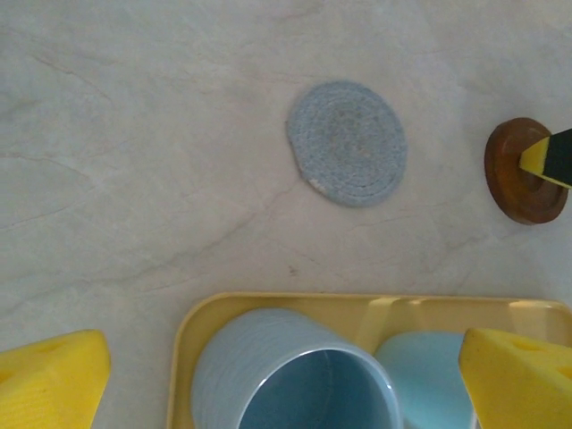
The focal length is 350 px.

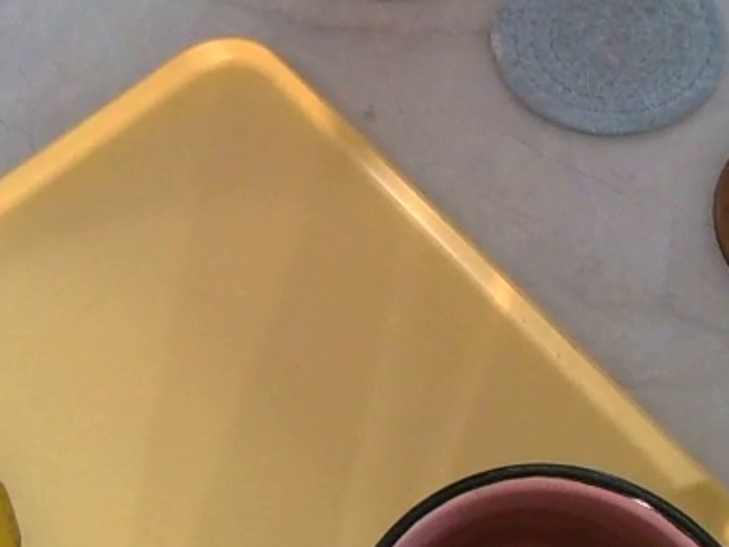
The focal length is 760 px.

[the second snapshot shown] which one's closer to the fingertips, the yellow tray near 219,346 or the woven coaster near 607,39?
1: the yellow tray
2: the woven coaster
1
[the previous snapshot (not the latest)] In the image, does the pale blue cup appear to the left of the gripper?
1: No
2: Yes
2
